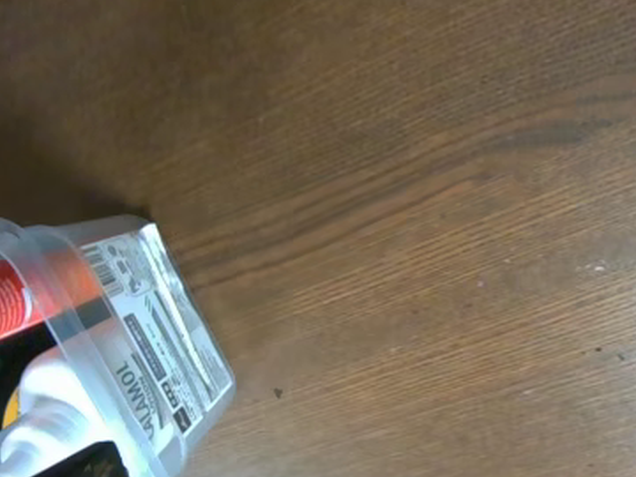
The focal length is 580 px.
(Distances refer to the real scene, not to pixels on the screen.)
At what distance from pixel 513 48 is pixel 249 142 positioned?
0.131 m

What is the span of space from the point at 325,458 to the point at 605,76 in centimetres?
23.8

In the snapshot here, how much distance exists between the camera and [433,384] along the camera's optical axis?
0.286m

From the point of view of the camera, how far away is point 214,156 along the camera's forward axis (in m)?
0.295

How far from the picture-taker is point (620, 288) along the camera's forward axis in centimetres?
25.2

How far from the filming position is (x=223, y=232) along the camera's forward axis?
0.302 metres

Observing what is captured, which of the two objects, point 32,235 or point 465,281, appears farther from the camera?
point 465,281

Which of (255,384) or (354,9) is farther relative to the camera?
(255,384)

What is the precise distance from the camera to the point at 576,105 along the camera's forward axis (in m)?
0.243

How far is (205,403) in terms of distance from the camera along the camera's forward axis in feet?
0.911

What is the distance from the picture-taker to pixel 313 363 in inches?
11.89

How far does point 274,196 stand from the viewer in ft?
0.952

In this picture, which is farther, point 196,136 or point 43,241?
point 196,136

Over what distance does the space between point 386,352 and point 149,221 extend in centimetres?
13.9

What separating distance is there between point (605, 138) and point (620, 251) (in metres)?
0.053

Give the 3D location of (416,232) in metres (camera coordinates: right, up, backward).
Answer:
(0.048, 0.003, -0.274)

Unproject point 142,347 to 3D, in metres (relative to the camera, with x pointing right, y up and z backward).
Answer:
(-0.073, -0.046, -0.252)

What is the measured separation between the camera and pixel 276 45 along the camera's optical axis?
276mm

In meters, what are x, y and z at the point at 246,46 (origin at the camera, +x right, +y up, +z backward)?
(-0.032, 0.090, -0.280)

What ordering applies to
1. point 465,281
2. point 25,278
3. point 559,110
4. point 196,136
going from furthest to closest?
1. point 196,136
2. point 465,281
3. point 559,110
4. point 25,278

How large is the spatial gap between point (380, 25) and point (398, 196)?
0.078 m

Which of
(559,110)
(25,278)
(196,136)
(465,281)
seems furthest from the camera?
(196,136)

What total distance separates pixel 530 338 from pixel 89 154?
24.2 centimetres
